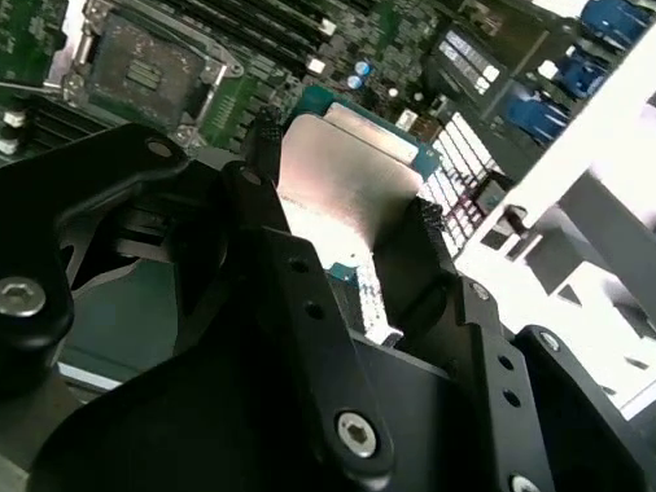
Find the depth of point 615,158. (Unit: mm) Roughly is fine. Answer: ~362 mm
What's the z-distance of point 328,153 from the camera? (Unit: mm) Roughly is fine. Answer: ~140 mm
Is point 57,273 at a shallower depth than point 292,143? (yes/no) Answer: yes
